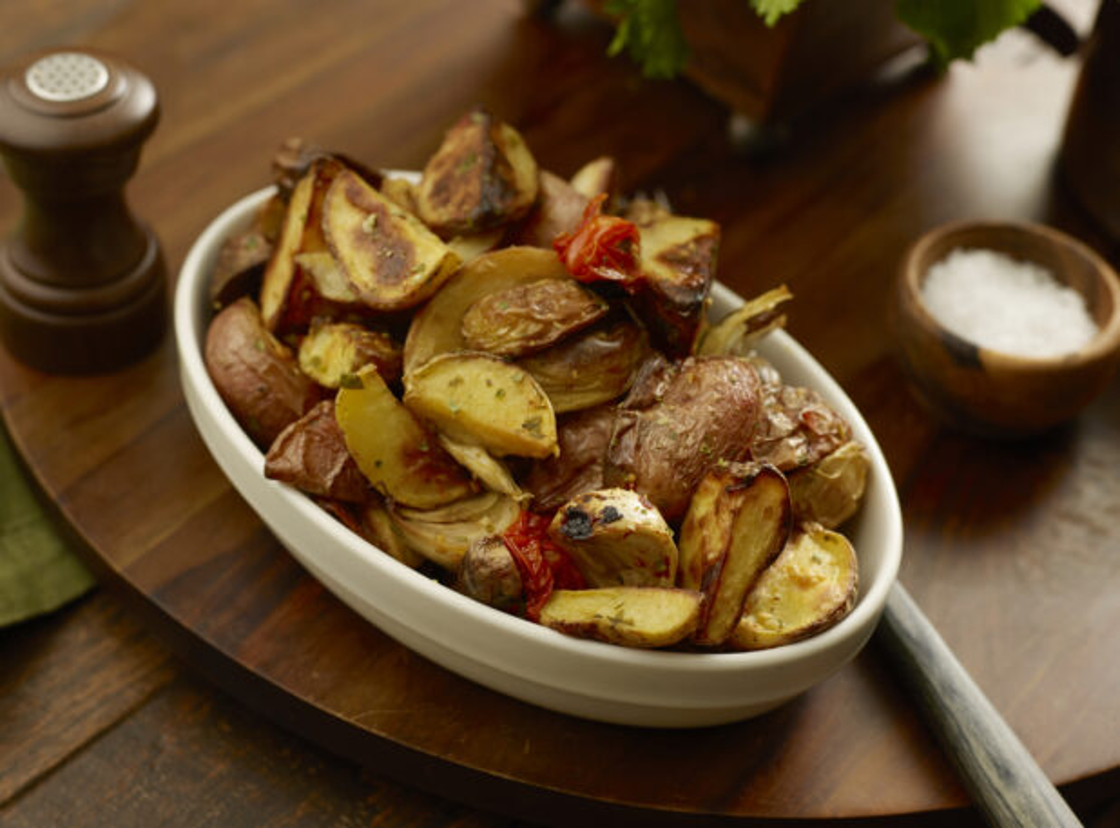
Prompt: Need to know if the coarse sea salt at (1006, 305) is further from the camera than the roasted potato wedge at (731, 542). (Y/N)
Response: Y.

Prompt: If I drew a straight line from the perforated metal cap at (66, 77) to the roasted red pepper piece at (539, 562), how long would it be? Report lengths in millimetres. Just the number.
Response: 263

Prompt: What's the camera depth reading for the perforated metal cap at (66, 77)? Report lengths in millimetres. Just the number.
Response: 751

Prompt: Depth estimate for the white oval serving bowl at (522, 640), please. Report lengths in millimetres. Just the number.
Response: 649

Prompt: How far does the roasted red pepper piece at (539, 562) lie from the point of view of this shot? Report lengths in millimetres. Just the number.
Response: 662

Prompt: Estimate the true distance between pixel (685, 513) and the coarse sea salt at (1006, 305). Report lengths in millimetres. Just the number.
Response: 232

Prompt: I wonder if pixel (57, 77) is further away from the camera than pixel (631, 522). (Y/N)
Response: Y.

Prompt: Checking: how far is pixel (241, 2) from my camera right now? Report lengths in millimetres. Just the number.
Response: 1000

